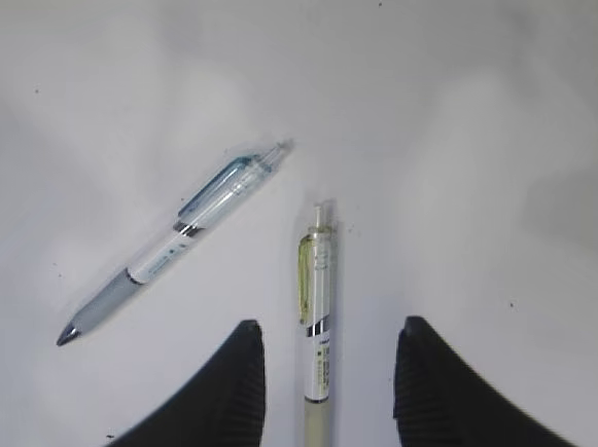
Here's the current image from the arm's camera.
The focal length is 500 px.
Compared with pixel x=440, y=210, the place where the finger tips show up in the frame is lower.
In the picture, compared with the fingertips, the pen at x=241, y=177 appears higher.
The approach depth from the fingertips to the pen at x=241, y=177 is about 11.9 centimeters.
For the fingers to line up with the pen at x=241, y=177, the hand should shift 3.6 centimeters left.
